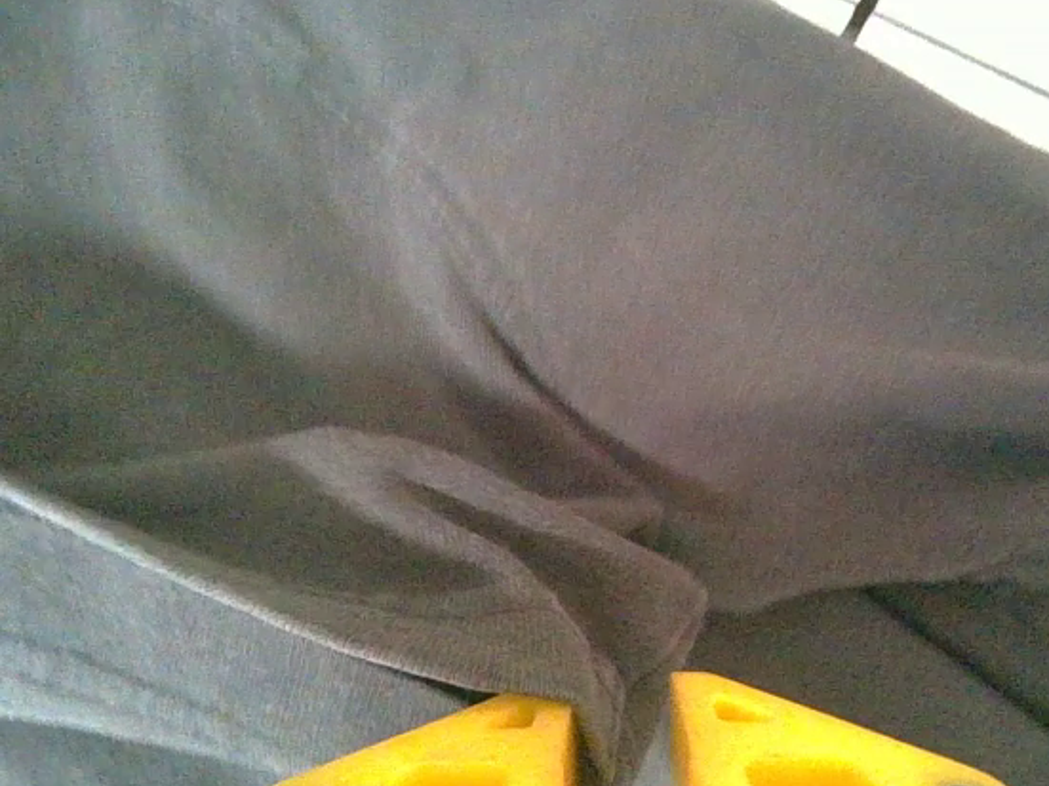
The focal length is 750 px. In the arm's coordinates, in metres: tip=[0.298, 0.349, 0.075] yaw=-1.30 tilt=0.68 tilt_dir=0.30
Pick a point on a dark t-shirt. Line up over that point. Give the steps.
Dark t-shirt: at (762, 261)
Spot straight below the gripper: (630, 677)
Offset right in the image ≈ 0.028 m
Offset up in the image ≈ 0.079 m
Image right, in the arm's axes = (cos(yaw), sin(yaw)) = (cos(-1.30), sin(-1.30)) = (0.267, -0.964)
Image up, in the arm's axes = (-sin(yaw), cos(yaw)) = (0.964, 0.267)
Move = offset right × image right + offset up × image up = 0.028 × (0.267, -0.964) + 0.079 × (0.964, 0.267) = (0.084, -0.006) m
New position = tip + move = (0.298, 0.349) + (0.084, -0.006) = (0.382, 0.343) m
Distance to move = √(0.084² + (-0.006)²) = 0.084 m
Lined up already (within 0.02 m)? 0.084 ≥ 0.02, so no
